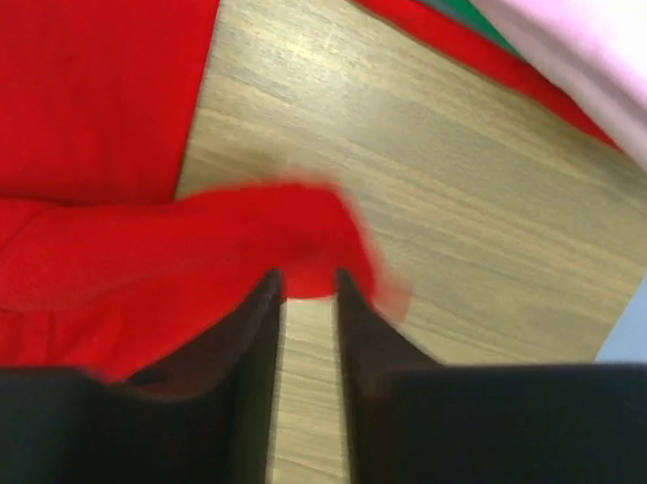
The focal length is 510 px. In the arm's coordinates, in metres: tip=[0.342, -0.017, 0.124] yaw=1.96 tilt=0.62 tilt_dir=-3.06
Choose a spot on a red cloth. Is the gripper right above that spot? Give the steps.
Red cloth: pixel (425, 24)
Going straight down, the gripper lands at: (277, 213)
Error right in the image: about 0.070 m
Error up in the image: about 0.077 m
Image right, in the arm's axes = (cos(yaw), sin(yaw)) = (cos(1.96), sin(1.96)) = (-0.379, 0.925)
Image up, in the arm's axes = (-sin(yaw), cos(yaw)) = (-0.925, -0.379)
Move = error right * image right + error up * image up = 0.070 * (-0.379, 0.925) + 0.077 * (-0.925, -0.379) = (-0.098, 0.036) m
Goal = tip + move = (0.342, -0.017) + (-0.098, 0.036) = (0.244, 0.019) m
Length of the move = sqrt((-0.098)^2 + 0.036^2) = 0.104 m
Lined up (within 0.02 m)? 0.104 >= 0.02, so no
